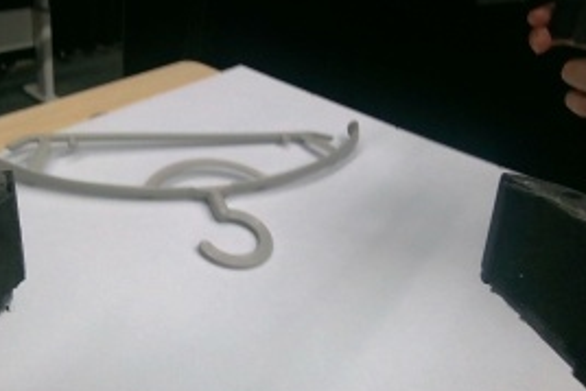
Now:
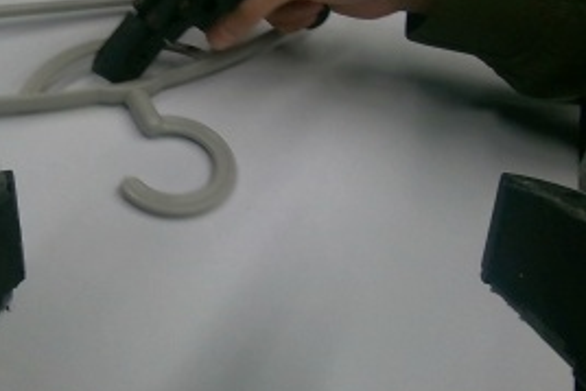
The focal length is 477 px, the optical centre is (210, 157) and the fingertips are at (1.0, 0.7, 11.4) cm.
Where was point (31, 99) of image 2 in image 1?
[149, 189]
